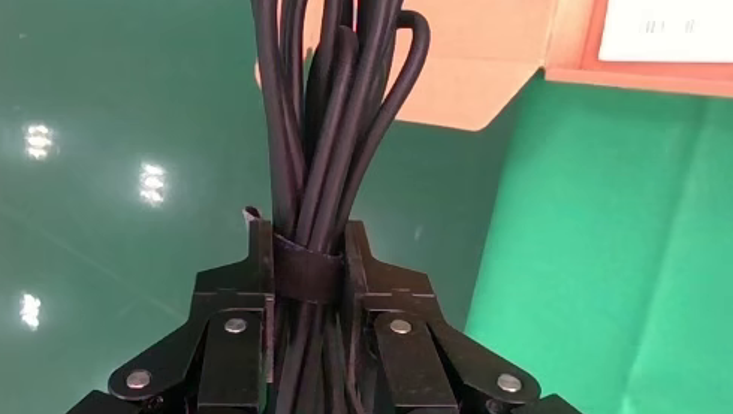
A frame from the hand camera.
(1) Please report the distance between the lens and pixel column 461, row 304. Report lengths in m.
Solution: 0.475 meters.
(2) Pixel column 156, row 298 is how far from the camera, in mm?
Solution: 684 millimeters.
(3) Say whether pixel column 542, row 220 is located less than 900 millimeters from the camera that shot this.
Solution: Yes.
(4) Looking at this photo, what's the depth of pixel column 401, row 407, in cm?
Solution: 10.1 centimeters.
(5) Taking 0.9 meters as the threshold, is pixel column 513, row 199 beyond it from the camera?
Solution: No.
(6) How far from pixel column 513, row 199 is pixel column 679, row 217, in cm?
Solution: 9.6 centimeters.
